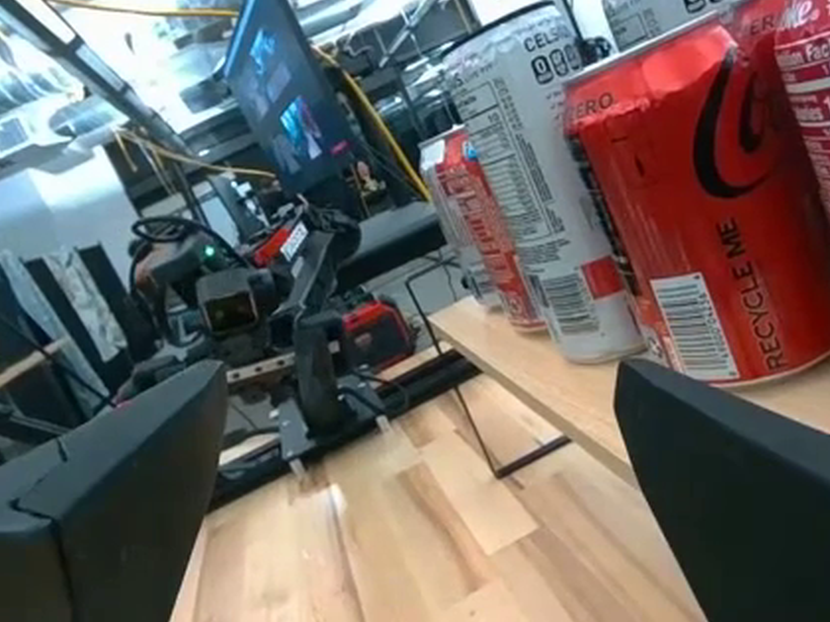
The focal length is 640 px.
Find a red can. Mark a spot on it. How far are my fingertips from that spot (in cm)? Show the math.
Where the fingertips would meet: pixel (429, 381), depth ≈ 10.9 cm
Red can: pixel (678, 129), depth ≈ 19.4 cm
Ahead = object depth − fingertip depth = 19.4 − 10.9 = 8.5 cm
Right of the fingertips ≈ 8.4 cm
Down from the fingertips ≈ -6.2 cm
Total distance = √(ahead² + right² + down²) = √(8.5² + 8.4² + (-6.2)²) = 13.5 cm
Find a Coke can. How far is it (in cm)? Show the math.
Location: (512, 64)
Opposite edges: (503, 18), (575, 360)
Size in pixels = √((575 − 503)² + (360 − 18)²) = 349 px
True size ≈ 14.6 cm
Distance = focal length × true size ÷ size in pixels = 640 × 14.6 ÷ 349 = 26.8 cm
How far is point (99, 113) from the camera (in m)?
4.517
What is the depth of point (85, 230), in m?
4.506
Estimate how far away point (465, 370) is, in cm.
74.5
